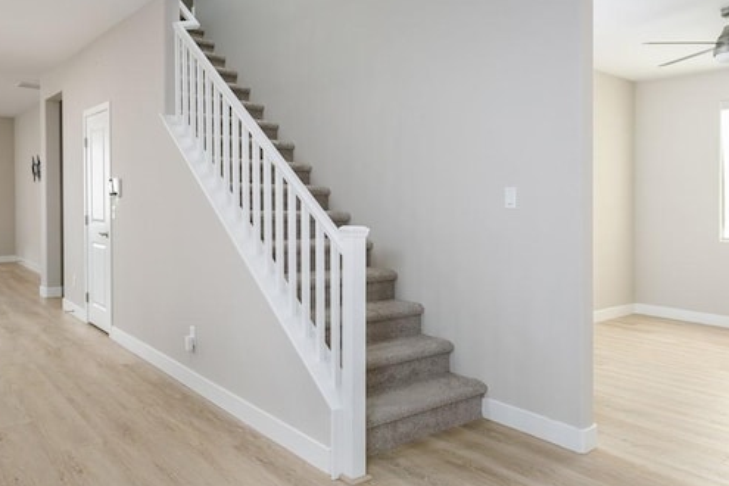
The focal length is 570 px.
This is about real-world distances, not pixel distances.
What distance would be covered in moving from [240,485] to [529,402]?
1.55m

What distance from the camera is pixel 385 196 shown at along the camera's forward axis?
12.9ft

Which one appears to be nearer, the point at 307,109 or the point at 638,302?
the point at 307,109

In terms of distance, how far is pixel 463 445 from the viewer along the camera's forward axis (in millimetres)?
2893

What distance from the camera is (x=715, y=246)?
5993mm

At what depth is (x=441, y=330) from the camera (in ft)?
11.5

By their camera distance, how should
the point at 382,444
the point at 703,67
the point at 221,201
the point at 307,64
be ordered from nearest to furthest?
the point at 382,444, the point at 221,201, the point at 307,64, the point at 703,67

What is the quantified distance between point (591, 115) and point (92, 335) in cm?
450

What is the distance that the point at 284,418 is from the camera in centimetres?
289

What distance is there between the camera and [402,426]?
2.90m

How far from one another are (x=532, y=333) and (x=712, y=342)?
3.17 metres

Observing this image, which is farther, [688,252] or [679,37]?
[688,252]

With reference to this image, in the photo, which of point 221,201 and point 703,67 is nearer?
point 221,201

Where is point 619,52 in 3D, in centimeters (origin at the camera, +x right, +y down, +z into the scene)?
(236, -177, 532)

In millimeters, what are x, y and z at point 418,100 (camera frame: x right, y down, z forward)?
(345, -905, 3633)

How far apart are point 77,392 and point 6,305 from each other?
11.8 ft

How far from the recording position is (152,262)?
4314 millimetres

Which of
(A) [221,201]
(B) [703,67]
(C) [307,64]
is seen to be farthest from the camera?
(B) [703,67]

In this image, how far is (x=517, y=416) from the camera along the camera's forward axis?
10.2 ft

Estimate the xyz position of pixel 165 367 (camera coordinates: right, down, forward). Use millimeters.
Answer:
(-1438, 899, 4107)

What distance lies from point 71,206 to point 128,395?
3213 millimetres

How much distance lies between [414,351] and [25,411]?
226cm

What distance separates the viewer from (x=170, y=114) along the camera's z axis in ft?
13.4
